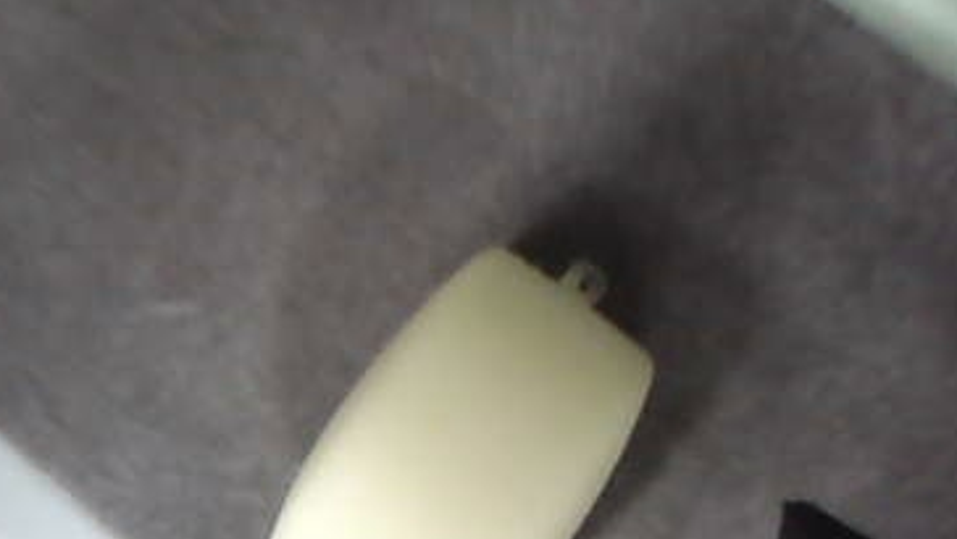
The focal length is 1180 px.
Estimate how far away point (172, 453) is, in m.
0.219
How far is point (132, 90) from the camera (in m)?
0.217
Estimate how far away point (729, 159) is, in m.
0.188
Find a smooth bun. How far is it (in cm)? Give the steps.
Position in the image: (464, 464)
Edge pixels: (363, 373), (576, 532)
Apparent span = √((576 - 363)² + (532 - 373)²) = 266 px
Physical span ≈ 3.6 cm
Depth = focal length × physical span / apparent span = 1180 × 3.6 / 266 = 16.0 cm
